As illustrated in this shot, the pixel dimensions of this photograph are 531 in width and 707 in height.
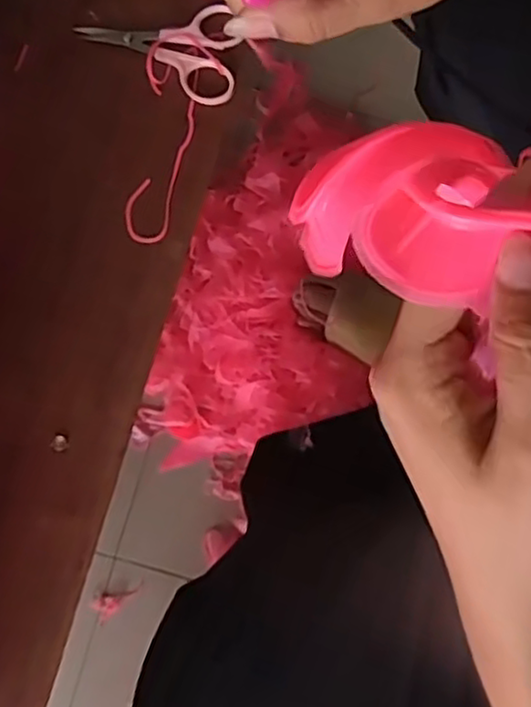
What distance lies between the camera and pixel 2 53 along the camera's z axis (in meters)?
0.42

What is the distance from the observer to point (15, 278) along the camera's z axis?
421 millimetres

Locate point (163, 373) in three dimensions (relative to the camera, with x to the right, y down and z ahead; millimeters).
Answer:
(-117, 9, 859)

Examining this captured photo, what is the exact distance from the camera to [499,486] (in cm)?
20.3

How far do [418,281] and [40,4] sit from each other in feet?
1.18

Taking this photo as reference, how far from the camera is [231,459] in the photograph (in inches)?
35.15

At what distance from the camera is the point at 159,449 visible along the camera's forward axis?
893 mm

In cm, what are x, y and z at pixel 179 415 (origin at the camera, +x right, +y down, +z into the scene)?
(-9.7, 5.8, 86.2)

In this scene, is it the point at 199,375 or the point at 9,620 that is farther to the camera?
the point at 199,375

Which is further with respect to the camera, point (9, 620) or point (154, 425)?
point (154, 425)

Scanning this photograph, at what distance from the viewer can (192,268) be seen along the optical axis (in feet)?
2.82

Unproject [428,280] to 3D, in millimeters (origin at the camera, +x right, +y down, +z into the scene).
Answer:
(50, -24, 203)

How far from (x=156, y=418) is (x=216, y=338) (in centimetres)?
12.7

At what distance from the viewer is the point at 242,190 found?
82.2 centimetres

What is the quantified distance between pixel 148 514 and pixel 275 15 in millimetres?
775

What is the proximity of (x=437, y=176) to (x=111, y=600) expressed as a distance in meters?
0.81

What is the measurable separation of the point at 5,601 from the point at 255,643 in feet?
0.72

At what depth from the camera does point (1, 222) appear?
1.360ft

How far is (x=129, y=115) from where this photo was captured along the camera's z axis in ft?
1.35

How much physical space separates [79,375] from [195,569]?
0.55m
